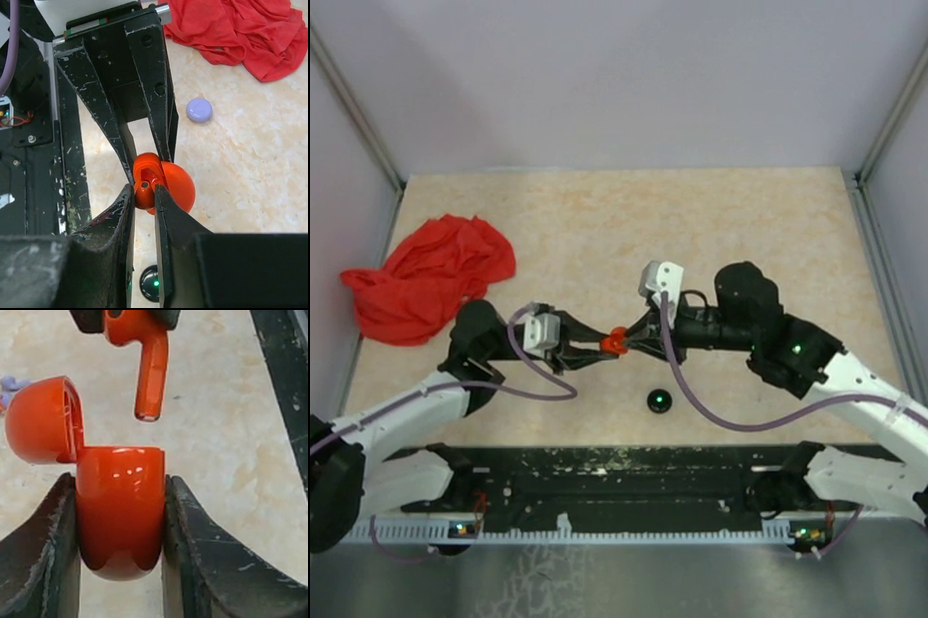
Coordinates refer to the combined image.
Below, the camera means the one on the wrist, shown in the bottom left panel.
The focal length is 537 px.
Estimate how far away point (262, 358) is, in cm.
49.9
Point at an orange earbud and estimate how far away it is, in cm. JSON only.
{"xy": [138, 339], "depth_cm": 11.9}
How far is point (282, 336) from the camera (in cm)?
53.7
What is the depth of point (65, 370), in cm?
54.5
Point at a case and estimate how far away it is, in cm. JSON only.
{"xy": [122, 521], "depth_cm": 11.3}
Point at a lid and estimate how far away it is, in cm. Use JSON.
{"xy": [41, 421], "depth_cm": 11.8}
